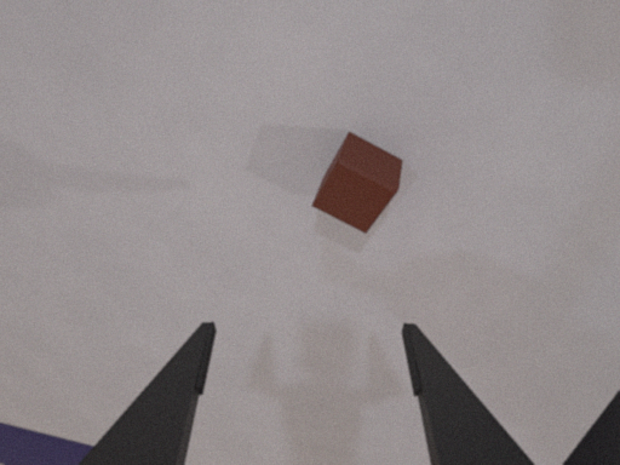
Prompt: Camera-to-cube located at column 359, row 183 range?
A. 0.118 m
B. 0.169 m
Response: B. 0.169 m

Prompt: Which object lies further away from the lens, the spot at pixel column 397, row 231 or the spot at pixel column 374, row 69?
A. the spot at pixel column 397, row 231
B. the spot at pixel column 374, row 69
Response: A. the spot at pixel column 397, row 231

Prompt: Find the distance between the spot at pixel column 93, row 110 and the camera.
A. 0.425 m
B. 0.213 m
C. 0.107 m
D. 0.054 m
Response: B. 0.213 m

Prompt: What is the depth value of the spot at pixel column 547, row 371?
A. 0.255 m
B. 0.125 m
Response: A. 0.255 m

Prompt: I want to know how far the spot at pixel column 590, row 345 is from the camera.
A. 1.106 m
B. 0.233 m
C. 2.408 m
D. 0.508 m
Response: B. 0.233 m

